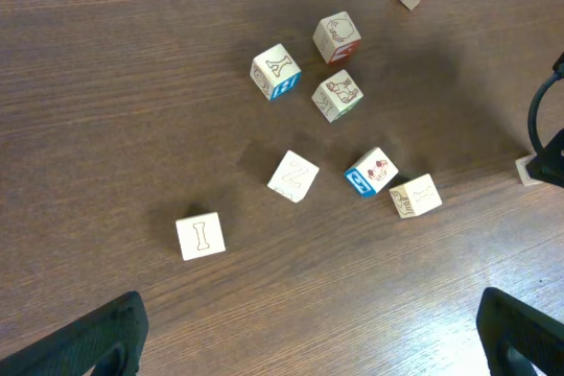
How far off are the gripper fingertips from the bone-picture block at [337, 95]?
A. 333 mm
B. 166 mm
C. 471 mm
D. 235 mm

D.

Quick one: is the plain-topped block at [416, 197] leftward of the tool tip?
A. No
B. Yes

A.

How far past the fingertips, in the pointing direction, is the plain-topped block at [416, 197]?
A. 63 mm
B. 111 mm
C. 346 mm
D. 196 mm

D.

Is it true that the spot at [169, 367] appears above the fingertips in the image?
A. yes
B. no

B.

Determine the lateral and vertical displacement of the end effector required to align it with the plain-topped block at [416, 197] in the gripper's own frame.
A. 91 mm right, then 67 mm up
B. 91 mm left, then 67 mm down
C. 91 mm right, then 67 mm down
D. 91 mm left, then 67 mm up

C.

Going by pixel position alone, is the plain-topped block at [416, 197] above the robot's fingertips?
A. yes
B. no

A.

